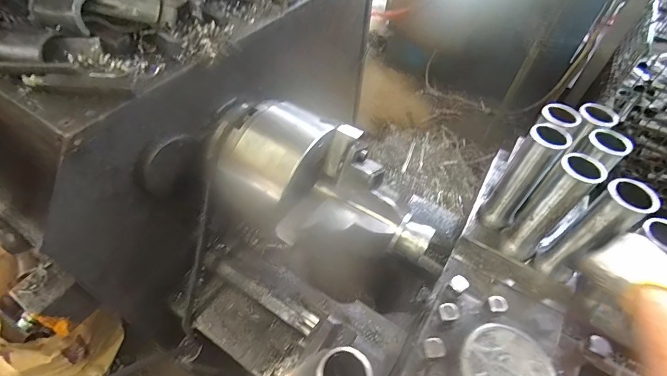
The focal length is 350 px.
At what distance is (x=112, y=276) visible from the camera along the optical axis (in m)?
0.535

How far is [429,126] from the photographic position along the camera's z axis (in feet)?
6.877

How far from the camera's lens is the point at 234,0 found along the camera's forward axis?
576mm

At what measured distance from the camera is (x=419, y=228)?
482 mm

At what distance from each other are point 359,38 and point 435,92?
1.665 meters

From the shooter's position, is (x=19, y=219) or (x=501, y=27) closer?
(x=19, y=219)

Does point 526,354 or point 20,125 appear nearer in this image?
point 526,354

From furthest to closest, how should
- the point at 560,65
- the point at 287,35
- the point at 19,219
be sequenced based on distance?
the point at 560,65
the point at 287,35
the point at 19,219

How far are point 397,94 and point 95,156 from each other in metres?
2.200

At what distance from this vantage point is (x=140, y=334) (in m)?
1.263

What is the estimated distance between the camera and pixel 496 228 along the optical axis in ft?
1.948

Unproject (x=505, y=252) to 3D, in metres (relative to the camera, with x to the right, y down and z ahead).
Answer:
(0.286, 0.107, 0.577)

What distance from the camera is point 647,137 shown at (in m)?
1.558

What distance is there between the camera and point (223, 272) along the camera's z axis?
23.83 inches

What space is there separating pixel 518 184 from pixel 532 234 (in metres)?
0.079

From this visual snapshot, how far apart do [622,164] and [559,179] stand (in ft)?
5.605

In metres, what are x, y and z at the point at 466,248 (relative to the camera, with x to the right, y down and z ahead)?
(0.223, 0.102, 0.580)

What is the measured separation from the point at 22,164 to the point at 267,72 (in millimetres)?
374

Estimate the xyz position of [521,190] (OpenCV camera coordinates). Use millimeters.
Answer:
(293, 5, 540)

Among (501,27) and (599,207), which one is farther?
(501,27)

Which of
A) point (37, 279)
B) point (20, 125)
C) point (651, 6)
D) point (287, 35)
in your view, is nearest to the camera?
point (20, 125)

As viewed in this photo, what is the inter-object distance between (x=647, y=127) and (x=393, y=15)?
5.285ft

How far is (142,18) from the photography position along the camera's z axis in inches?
18.48
